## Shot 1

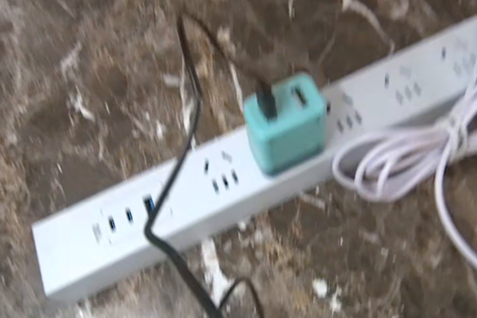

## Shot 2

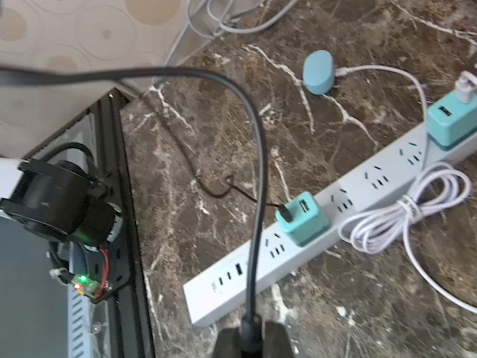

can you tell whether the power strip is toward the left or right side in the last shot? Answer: right
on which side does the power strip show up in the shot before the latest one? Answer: left
